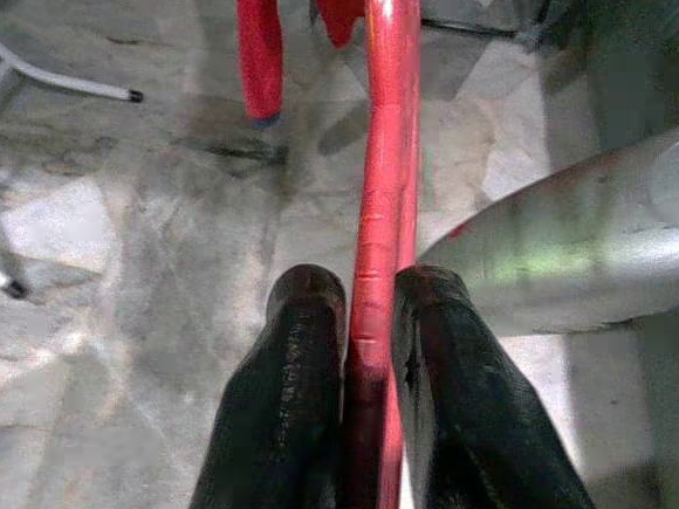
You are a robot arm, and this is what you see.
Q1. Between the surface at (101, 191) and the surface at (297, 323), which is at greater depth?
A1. Farther: the surface at (101, 191)

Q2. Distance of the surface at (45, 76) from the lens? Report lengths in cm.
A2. It's 94 cm away.

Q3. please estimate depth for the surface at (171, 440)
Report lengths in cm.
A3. Maybe 74 cm.

